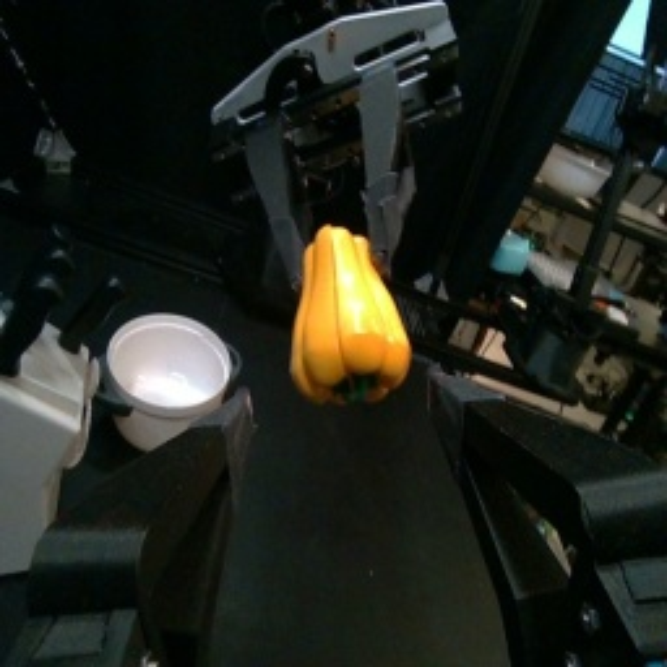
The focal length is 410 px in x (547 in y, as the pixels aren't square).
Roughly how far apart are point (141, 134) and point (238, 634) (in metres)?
0.635

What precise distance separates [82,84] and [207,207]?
0.239 metres

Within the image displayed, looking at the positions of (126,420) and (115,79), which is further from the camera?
(115,79)

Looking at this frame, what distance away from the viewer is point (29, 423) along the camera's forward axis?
0.839 ft

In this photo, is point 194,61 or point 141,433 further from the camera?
point 194,61

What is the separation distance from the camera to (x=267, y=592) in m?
0.355

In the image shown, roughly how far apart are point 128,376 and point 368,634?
0.304 meters

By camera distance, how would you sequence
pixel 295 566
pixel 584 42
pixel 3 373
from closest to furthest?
pixel 3 373 → pixel 295 566 → pixel 584 42

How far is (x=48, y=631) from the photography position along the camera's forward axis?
0.224 ft

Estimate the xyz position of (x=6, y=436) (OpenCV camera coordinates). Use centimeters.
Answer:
(-20.7, 4.7, 25.5)

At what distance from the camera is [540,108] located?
0.665 metres

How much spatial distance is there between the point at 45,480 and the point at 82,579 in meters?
0.259

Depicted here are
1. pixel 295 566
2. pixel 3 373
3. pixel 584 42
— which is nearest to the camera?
pixel 3 373

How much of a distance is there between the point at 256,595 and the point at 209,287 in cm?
39.3

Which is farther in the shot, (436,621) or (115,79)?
(115,79)

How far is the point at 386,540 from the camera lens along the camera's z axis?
434 mm

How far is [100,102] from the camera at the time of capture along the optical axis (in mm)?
676

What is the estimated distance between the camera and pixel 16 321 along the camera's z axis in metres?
0.237

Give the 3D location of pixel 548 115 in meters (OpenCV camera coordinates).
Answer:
(0.346, -0.269, 0.656)

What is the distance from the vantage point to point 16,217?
0.601 m

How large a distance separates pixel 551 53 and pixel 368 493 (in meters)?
0.601

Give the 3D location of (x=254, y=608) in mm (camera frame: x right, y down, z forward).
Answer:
(-68, 172, 343)

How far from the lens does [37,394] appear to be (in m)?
0.258
